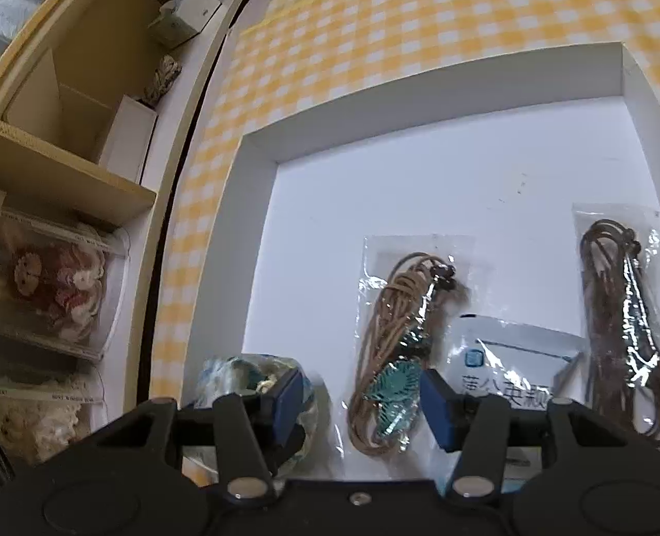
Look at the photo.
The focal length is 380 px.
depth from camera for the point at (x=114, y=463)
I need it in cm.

5.6 cm from the camera.

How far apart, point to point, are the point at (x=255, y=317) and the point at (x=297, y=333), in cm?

Around 4.7 cm.

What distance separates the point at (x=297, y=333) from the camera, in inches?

Its depth is about 10.9 in.

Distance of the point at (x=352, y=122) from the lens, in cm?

It's roughly 29.1 cm from the lens.

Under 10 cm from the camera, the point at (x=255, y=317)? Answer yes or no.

No

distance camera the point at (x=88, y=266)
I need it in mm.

Its depth is about 425 mm.

